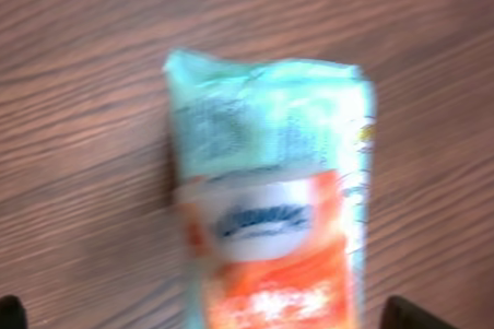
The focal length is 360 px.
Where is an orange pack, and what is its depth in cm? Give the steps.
Position in the image: (267, 238)
Edge pixels: (201, 287), (348, 266)
Size in the image = √((348 − 201)² + (287 − 266)²) = 148 px
Real size ≈ 4.9 cm
Depth = focal length × real size ÷ size in the image = 360 × 4.9 ÷ 148 = 11.9 cm
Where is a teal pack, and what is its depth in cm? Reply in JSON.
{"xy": [272, 115], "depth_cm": 12.5}
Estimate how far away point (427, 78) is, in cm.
24.2
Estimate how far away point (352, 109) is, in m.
0.12
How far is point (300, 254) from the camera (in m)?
0.11
